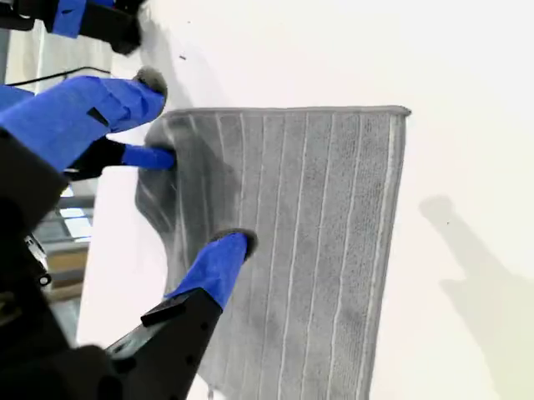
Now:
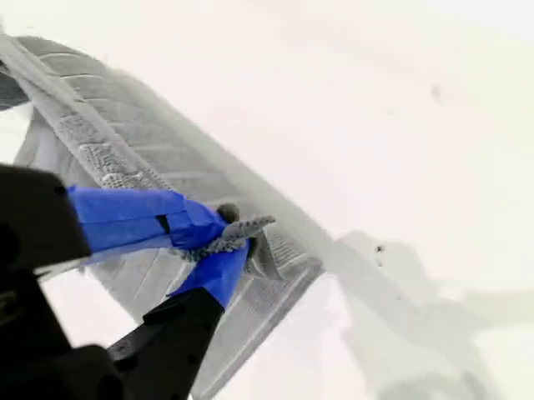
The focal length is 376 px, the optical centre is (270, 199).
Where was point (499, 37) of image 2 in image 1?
out of view
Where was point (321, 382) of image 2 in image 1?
[512, 356]
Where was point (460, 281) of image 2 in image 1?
out of view
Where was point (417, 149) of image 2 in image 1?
out of view
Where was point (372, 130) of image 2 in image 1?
out of view
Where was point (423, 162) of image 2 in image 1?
out of view
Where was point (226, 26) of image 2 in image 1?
out of view
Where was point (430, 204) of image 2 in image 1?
out of view
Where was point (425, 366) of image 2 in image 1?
out of view
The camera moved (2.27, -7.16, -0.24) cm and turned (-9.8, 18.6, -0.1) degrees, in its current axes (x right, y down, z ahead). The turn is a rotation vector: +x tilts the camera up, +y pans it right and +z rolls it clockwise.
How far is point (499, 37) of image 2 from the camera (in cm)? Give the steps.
Match in image 1: out of view, so can't triangulate
Estimated depth ≈ 16.7 cm
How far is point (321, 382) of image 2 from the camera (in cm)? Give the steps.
Match in image 1: (512, 356)
Lens distortion: small
With the camera's turn undone = (512, 356) rotated by (9.8, -18.6, 0.1) degrees = (357, 270)
Shift in y = 270 − 382 = -112 px
Pixels from centre = 270 − 199 = 71 px
Depth = (focal length × move down − pixels from centre × move ahead) ÷ shift = (376 × (-7.16) − 71 × (-0.24)) ÷ (-112) = (-2692.16 − (-17.04)) ÷ (-112) = -2675.12 ÷ (-112) = 23.9 cm
